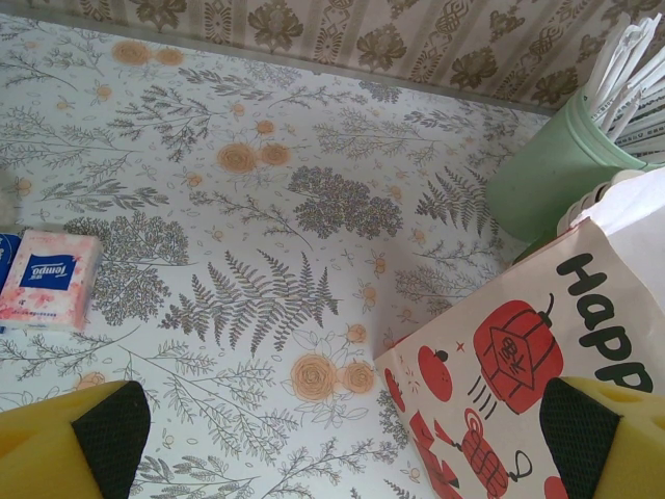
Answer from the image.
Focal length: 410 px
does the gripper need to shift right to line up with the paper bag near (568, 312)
yes
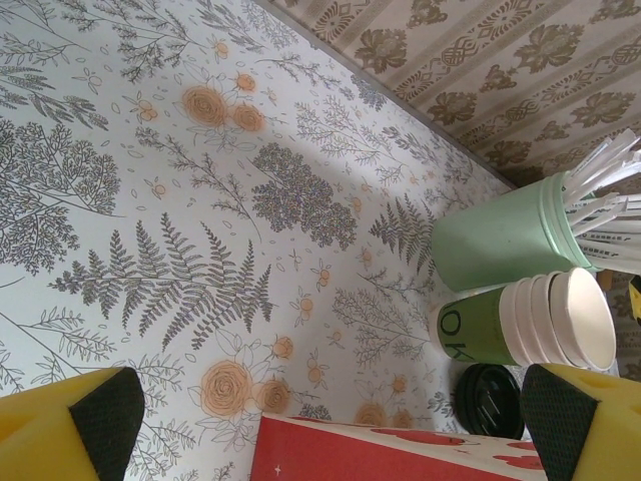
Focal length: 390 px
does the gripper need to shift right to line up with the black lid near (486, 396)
yes
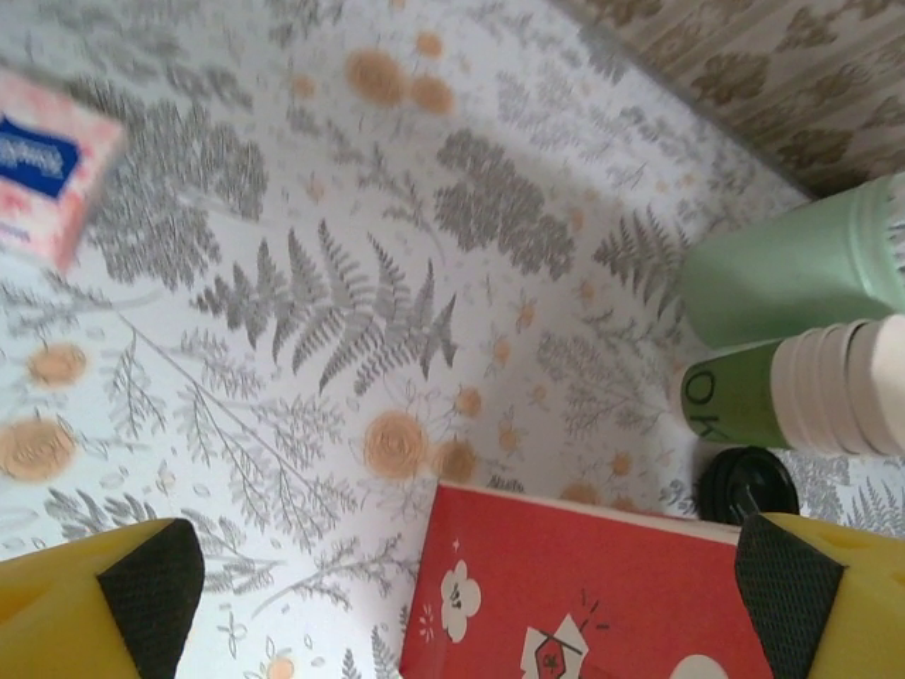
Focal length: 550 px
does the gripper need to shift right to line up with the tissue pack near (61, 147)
no
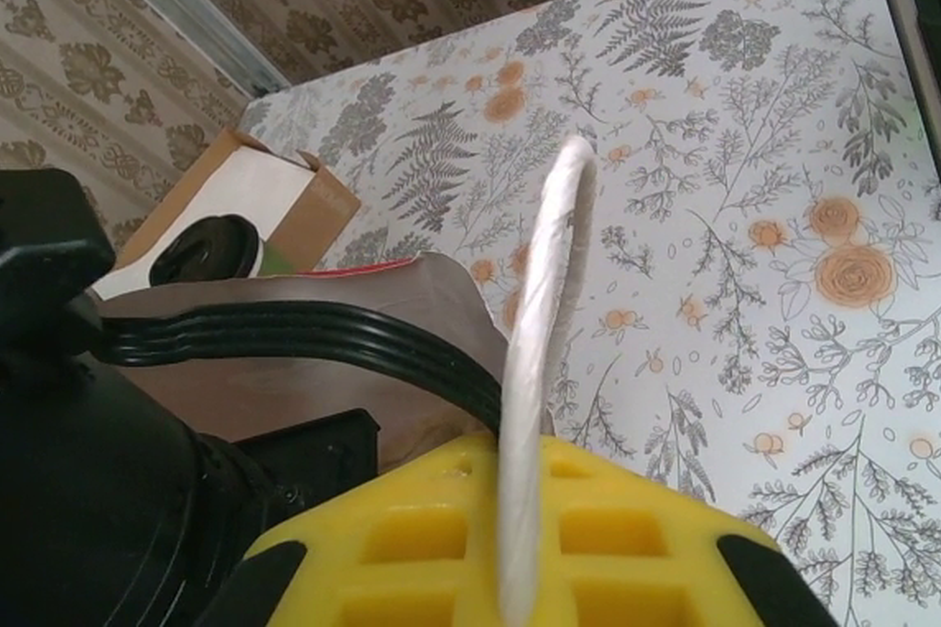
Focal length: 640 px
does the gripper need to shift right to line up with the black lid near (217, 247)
no
